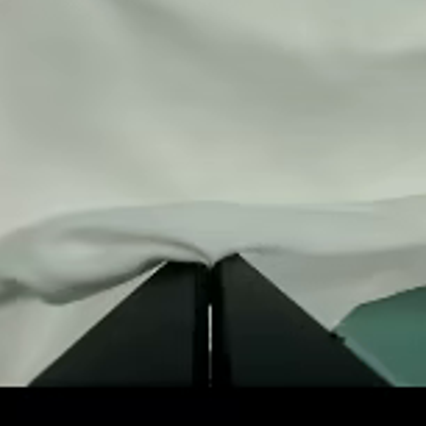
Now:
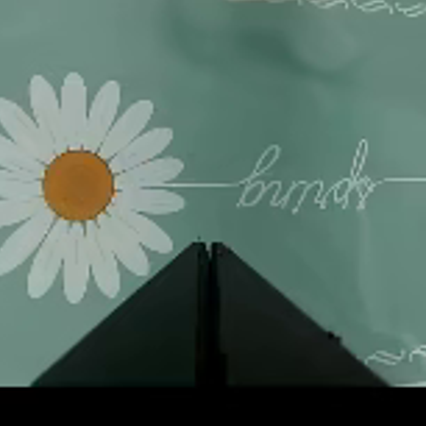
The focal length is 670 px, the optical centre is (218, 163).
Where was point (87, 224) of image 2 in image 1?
out of view
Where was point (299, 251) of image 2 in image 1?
out of view
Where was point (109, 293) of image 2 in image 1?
out of view
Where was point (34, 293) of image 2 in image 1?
out of view
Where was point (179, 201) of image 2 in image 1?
out of view
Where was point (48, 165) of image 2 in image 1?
out of view
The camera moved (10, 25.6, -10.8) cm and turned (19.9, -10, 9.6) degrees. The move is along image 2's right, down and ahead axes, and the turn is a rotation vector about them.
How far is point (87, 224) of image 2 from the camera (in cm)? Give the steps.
In image 1: out of view, so can't triangulate
Depth by eye ≈ 36.0 cm
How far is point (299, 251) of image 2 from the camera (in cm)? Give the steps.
In image 1: out of view, so can't triangulate
Depth by eye ≈ 41.1 cm
